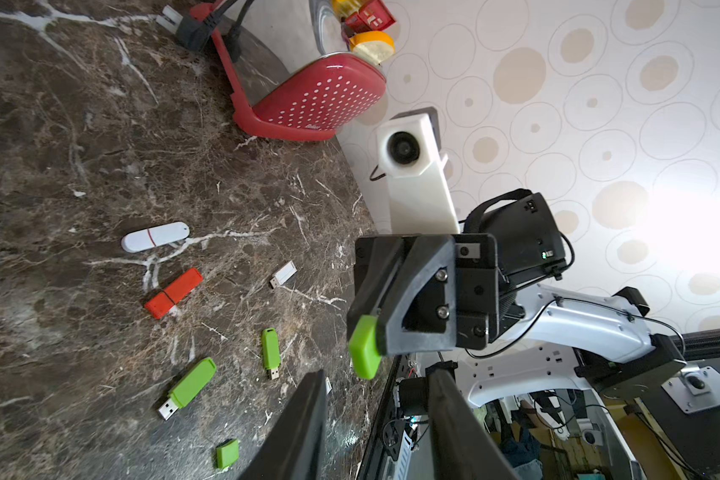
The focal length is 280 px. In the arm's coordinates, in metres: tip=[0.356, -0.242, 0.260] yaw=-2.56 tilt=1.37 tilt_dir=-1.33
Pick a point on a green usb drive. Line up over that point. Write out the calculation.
Green usb drive: pixel (363, 351)
Spot straight below the gripper: (63, 439)
Gap right in the picture ~ 0.008 m
Gap up in the picture ~ 0.015 m
Picture right, in the arm's axes = (cos(yaw), sin(yaw)) = (cos(-2.56), sin(-2.56)) = (-0.836, -0.549)
Picture up, in the arm's axes = (-sin(yaw), cos(yaw)) = (0.549, -0.836)
Move = gap right * picture right + gap up * picture up = 0.008 * (-0.836, -0.549) + 0.015 * (0.549, -0.836) = (0.002, -0.017) m
New position = tip + move = (0.356, -0.242) + (0.002, -0.017) = (0.358, -0.259) m
Length of the move = sqrt(0.002**2 + (-0.017)**2) = 0.017 m
Lined up before the move (within 0.02 m)? 0.017 < 0.02, so yes
